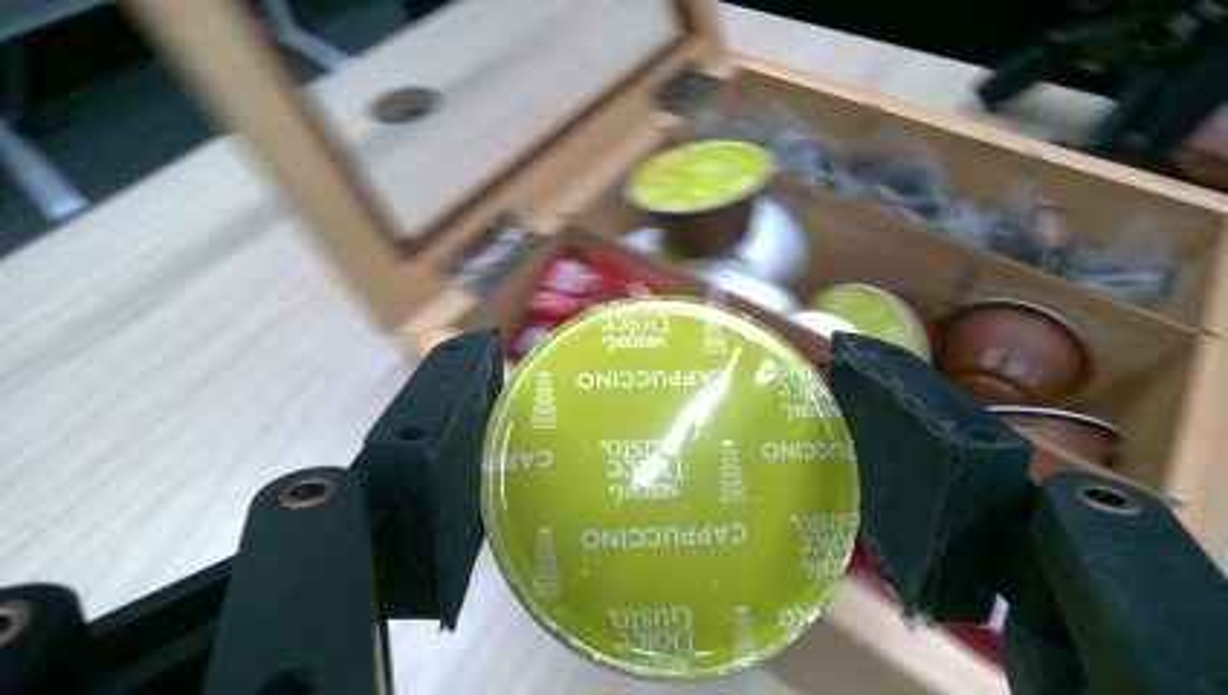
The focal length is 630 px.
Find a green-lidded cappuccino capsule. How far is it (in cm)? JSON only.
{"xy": [670, 461], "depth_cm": 7.6}
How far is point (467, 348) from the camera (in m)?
0.090
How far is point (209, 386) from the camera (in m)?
0.297
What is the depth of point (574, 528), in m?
0.074
